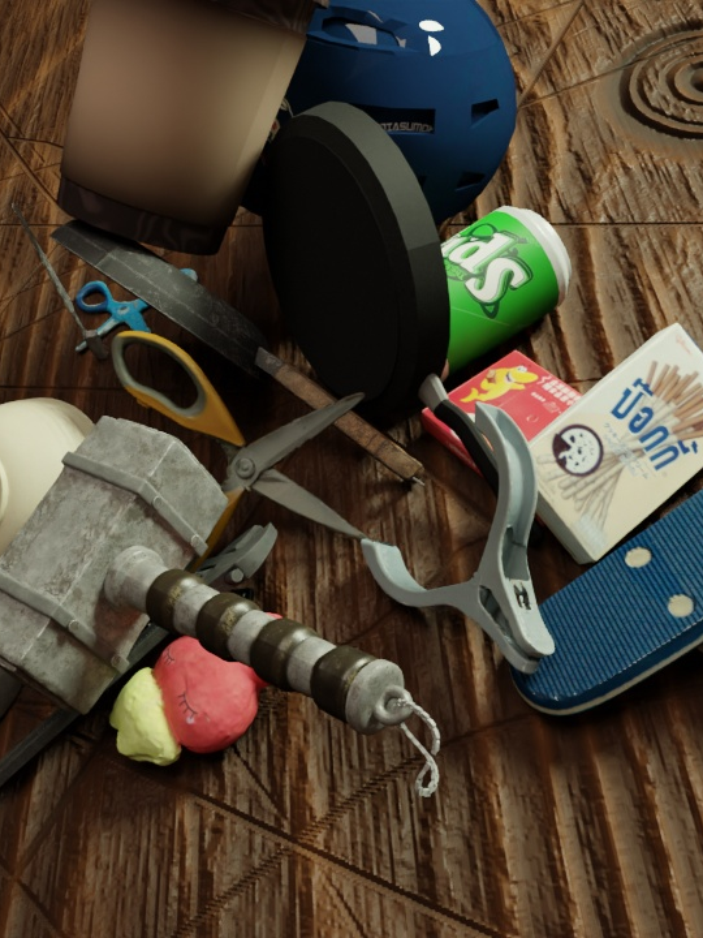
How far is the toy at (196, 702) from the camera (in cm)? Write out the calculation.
Endpoints: (194, 639), (132, 760)
Physical size ~ 8.6 cm
Size in pixels = sqrt((194 - 132)**2 + (760 - 639)**2) = 136 px
Focal length ~ 1190 px
Distance from the camera = focal length * physical size / size in pixels = 1190 * 8.6 / 136 = 75.2 cm
